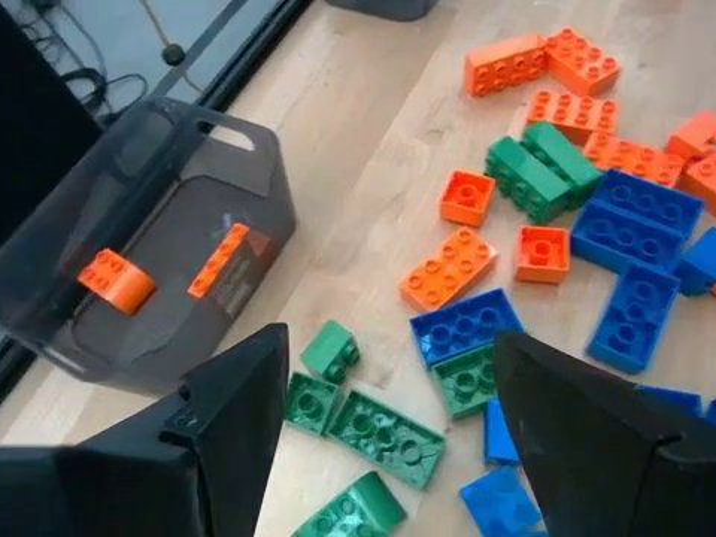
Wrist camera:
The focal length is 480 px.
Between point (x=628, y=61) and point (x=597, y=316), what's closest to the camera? point (x=597, y=316)
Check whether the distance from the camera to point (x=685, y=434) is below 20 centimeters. Yes
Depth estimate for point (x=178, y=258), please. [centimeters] 39.2
